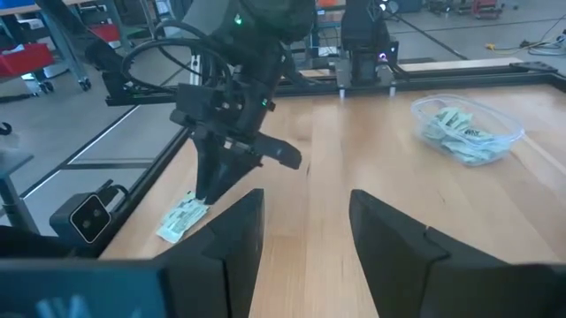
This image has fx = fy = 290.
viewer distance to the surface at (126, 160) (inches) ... 86.8
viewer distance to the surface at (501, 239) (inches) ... 11.4
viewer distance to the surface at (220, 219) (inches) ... 3.1
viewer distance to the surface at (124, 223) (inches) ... 14.7
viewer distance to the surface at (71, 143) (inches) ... 101.5
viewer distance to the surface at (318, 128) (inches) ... 20.8
